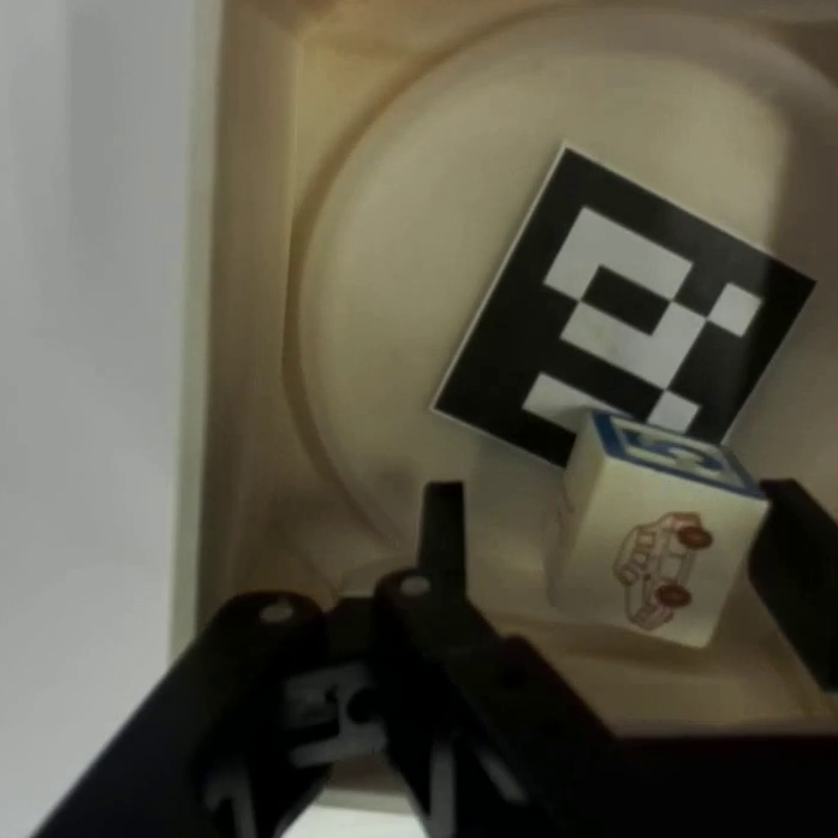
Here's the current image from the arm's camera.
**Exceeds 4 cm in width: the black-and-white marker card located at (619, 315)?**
Yes.

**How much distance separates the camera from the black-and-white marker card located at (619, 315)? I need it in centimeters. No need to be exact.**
Approx. 16 cm.

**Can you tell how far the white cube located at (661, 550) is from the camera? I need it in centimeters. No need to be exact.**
Approx. 14 cm.

